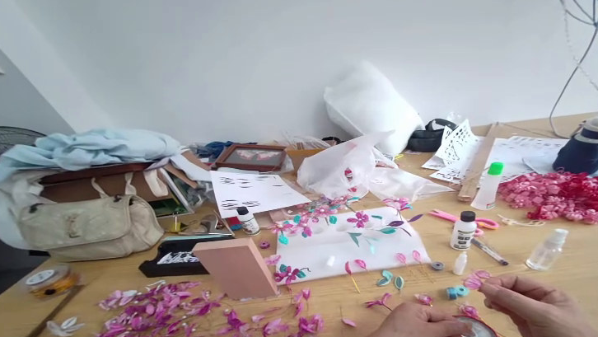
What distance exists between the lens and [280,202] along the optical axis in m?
0.65

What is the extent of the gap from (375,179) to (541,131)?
789 mm

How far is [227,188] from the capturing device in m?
0.73

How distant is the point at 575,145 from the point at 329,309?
0.73m

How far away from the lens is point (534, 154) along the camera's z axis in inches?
28.82

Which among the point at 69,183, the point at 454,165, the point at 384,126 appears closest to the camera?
the point at 69,183

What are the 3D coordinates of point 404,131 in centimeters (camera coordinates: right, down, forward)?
(38.9, -17.7, 96.9)

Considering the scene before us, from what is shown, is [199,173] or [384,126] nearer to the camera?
[199,173]

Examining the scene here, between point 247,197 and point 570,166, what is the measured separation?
793 millimetres

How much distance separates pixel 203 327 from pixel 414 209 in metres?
0.50

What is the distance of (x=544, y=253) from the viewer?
1.090ft

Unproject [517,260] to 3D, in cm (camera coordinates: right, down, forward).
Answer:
(36.2, 19.7, 36.0)

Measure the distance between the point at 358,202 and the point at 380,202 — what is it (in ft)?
0.18

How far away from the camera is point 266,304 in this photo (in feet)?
1.19

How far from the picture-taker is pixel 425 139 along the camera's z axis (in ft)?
3.10

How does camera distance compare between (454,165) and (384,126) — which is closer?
(454,165)

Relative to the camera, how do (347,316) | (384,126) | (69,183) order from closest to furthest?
(347,316) → (69,183) → (384,126)

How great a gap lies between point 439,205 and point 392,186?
142mm

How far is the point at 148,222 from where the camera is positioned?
614mm

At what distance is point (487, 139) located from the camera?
3.110 feet

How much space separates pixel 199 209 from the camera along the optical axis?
0.77 meters

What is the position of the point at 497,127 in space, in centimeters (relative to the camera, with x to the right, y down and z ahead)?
(84.2, -23.2, 107.7)

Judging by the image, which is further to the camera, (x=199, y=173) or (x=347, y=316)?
(x=199, y=173)
